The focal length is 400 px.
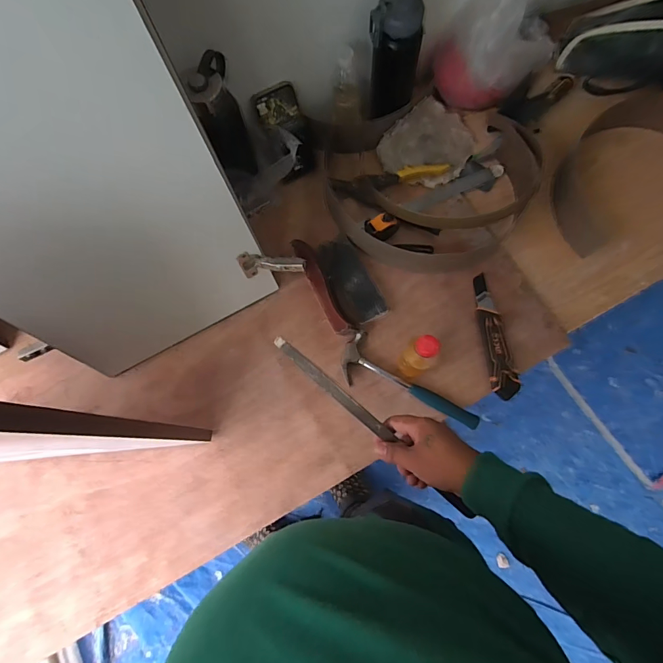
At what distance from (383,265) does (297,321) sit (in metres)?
0.191

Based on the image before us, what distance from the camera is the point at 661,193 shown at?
811 millimetres

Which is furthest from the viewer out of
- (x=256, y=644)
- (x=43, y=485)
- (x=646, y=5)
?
(x=646, y=5)

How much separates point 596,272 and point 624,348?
70.3 cm

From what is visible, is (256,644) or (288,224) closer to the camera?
(256,644)

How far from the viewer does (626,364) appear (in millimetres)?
1278

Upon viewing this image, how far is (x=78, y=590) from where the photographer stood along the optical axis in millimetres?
654

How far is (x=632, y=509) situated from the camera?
121.5cm

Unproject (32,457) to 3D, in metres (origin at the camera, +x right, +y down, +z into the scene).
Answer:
(-0.509, 0.215, 0.681)

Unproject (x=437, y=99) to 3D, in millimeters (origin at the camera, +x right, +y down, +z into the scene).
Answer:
(219, -480, 828)

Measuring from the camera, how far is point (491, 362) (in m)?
0.692

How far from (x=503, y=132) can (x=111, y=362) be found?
86.2 centimetres

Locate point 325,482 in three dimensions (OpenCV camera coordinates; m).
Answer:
(-0.009, 0.249, 0.661)

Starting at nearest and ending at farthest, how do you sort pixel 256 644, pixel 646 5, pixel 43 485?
pixel 256 644 < pixel 43 485 < pixel 646 5

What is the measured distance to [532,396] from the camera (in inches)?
50.32

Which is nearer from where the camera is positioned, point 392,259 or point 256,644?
point 256,644

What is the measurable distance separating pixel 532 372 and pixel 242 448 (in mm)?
1001

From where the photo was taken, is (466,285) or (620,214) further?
(620,214)

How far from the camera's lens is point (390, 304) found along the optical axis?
729 millimetres

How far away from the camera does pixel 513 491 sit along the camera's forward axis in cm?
39.2

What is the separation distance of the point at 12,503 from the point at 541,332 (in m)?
0.962

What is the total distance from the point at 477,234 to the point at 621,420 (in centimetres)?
90.3

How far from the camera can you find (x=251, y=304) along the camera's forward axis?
754mm
